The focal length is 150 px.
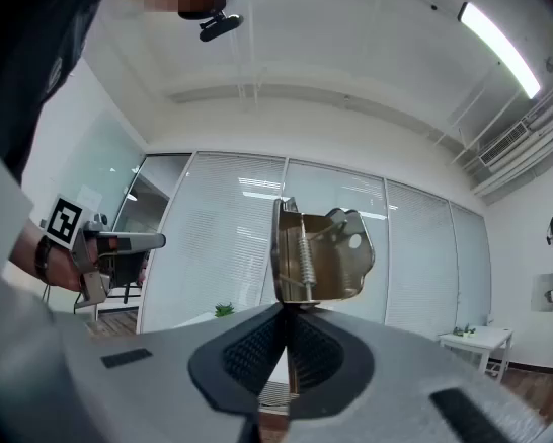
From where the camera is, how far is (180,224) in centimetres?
139.1

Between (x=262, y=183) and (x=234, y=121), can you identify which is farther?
(x=234, y=121)

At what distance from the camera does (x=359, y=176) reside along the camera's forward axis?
5.084 feet

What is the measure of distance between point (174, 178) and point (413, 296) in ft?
10.166

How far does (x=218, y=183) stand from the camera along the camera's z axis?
1.551 meters

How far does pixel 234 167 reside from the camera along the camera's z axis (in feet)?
5.322

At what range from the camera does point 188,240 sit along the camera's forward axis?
132.8 cm

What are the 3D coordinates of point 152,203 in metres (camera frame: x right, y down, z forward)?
(-2.120, -0.333, 2.235)

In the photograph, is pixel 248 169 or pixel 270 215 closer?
pixel 270 215

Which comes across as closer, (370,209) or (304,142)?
(370,209)

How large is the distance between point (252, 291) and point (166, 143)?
2.332m

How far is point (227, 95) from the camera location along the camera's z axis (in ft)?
6.930

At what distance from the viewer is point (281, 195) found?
1468mm

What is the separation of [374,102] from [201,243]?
290.9 centimetres

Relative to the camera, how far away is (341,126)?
1.854 m

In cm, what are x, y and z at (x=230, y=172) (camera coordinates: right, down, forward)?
(-49.9, -52.7, 159.9)

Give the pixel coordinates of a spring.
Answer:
[307, 262]

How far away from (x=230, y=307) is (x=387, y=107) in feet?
10.443
